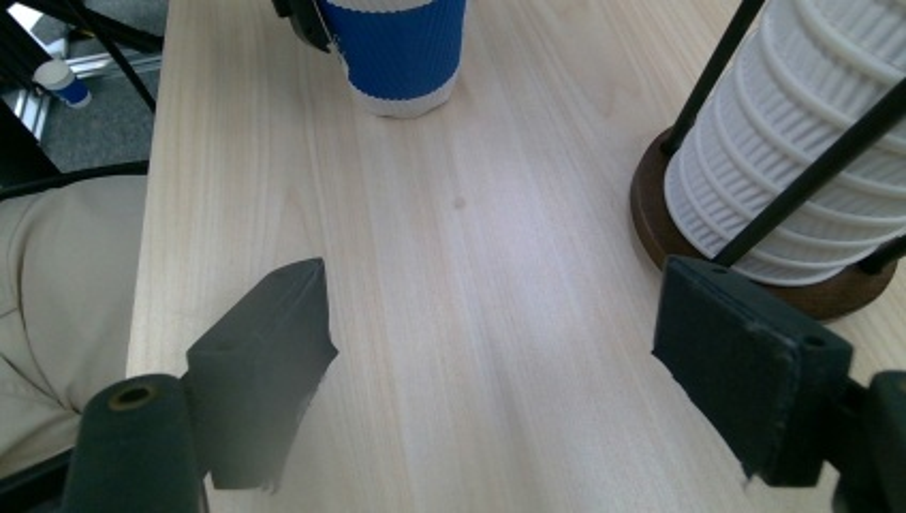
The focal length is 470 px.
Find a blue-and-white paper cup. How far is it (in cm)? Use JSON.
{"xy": [398, 37], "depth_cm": 19.7}
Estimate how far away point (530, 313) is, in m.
0.193
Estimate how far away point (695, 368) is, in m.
0.087
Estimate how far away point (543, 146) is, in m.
0.233
